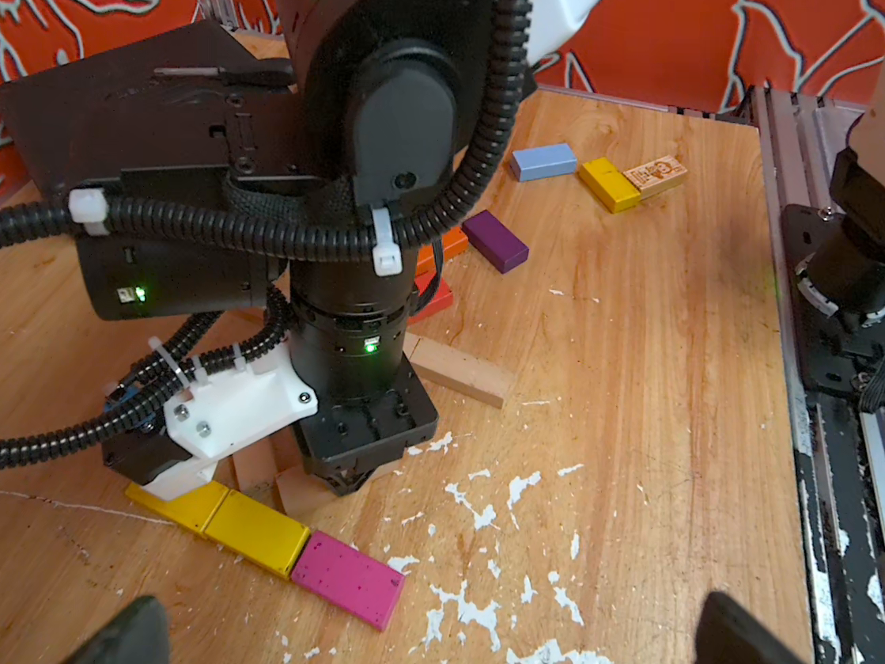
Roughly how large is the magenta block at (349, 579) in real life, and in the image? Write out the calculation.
True size ~ 6.2 cm
Endpoints: (300, 554), (395, 604)
Size in pixels = sqrt((395 - 300)**2 + (604 - 554)**2) = 107 px
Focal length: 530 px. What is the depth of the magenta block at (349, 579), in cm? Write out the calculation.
Distance = focal length * true size / size in pixels = 530 * 6.2 / 107 = 30.7 cm
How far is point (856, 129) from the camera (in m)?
0.37
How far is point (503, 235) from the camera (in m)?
0.48
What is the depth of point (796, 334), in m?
0.43
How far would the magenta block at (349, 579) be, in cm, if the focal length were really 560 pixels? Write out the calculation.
Distance = focal length * true size / size in pixels = 560 * 6.2 / 107 = 32.4 cm
